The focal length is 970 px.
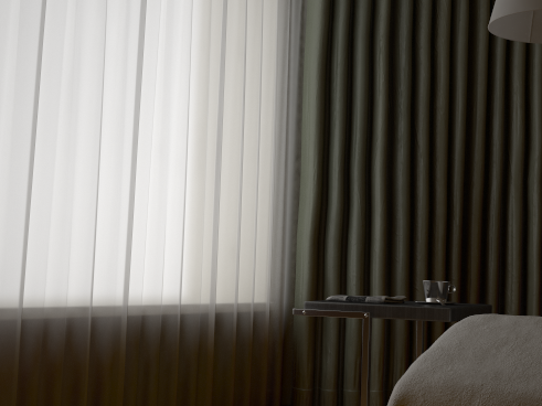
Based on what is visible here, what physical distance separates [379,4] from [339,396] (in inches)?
68.5

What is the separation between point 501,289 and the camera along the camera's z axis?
446cm

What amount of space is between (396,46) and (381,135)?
419 millimetres

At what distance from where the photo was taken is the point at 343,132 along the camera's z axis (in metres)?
4.25

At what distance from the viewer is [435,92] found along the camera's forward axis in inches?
172

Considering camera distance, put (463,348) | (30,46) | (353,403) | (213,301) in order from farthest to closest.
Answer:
1. (353,403)
2. (213,301)
3. (30,46)
4. (463,348)

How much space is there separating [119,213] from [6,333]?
0.59 meters

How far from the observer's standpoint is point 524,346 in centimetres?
249

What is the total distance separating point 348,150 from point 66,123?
1.46 metres

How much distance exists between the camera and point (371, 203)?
168 inches

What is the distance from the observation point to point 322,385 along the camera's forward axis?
420 cm

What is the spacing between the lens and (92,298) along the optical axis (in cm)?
331

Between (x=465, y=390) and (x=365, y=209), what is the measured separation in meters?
1.99

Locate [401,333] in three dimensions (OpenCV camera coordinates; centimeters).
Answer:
(57, 57, 422)

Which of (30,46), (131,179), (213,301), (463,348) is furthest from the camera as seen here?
(213,301)

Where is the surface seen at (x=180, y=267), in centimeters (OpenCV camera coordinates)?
(-33, 24, 367)

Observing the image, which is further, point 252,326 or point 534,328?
point 252,326

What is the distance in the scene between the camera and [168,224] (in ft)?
12.0

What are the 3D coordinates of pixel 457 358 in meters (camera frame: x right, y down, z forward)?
(0.48, 0.40, 2.51)

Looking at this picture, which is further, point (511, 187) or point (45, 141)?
point (511, 187)

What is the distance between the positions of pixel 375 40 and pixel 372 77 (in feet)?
0.55

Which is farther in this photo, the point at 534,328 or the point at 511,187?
the point at 511,187

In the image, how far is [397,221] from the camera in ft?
14.0
